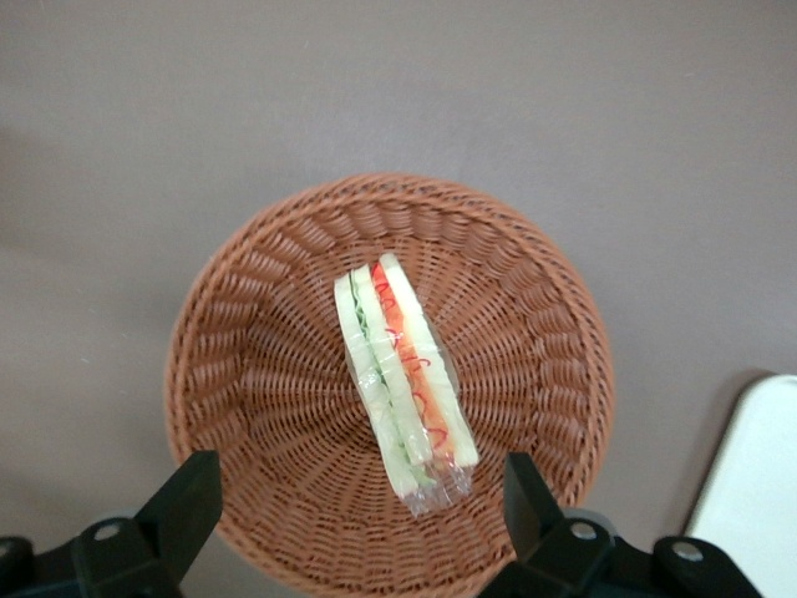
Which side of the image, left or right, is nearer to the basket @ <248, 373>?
left
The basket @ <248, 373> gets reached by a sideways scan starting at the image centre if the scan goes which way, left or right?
left
